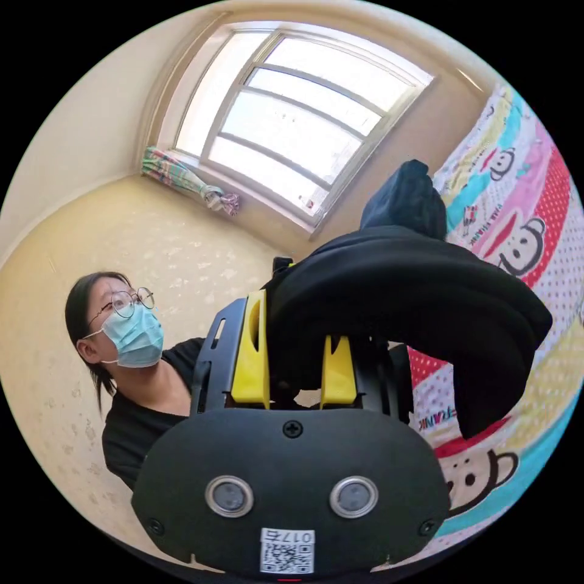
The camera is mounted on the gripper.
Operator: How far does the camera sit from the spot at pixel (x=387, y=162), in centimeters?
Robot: Roughly 82.6 cm
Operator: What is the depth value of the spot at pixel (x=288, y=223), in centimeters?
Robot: Roughly 139.3 cm
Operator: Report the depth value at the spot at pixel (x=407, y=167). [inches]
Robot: Roughly 16.5 in
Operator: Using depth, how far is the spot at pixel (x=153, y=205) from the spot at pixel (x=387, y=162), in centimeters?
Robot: Roughly 198.2 cm
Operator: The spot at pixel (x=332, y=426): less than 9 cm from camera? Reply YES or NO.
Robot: YES
